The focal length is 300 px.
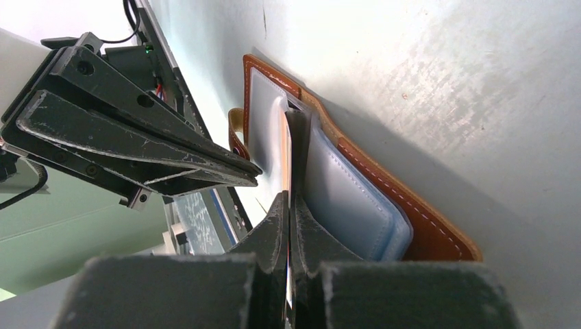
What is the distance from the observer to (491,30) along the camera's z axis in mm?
69

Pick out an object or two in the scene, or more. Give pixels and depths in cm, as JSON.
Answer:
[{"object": "holder", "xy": [424, 229], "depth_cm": 9.3}, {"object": "card", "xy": [288, 154], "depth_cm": 13.9}]

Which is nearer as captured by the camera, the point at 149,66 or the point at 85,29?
the point at 149,66

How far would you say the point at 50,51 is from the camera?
6.59 inches

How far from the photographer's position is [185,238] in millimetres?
756

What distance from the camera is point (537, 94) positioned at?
64mm

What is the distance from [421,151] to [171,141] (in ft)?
0.464

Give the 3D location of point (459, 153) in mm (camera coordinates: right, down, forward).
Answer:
(47, -3, 83)

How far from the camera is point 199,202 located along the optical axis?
44.3 centimetres

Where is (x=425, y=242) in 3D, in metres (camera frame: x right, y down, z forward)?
(0.042, 0.025, 0.094)

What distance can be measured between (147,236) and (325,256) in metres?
2.048

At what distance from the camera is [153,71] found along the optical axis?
15.91 inches

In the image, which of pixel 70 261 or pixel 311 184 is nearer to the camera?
pixel 311 184

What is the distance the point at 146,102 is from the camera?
0.578 ft

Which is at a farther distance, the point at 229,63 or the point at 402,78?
the point at 229,63

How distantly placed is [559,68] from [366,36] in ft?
0.183

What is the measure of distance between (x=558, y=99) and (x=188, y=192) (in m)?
0.208

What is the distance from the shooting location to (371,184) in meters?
0.105
